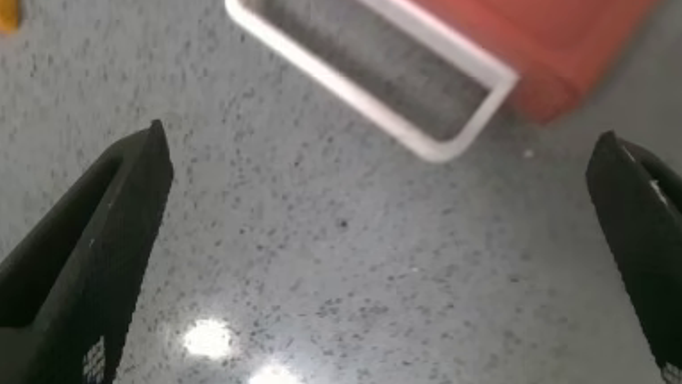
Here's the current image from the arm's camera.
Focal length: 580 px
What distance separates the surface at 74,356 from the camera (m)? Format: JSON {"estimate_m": 0.08}
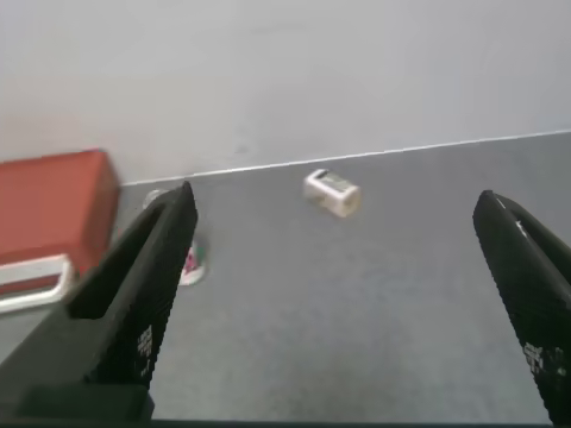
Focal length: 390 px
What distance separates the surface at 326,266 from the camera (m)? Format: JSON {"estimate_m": 0.54}
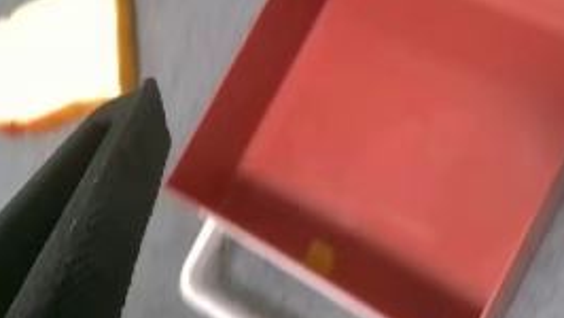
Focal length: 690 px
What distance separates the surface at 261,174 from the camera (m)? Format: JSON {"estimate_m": 0.45}
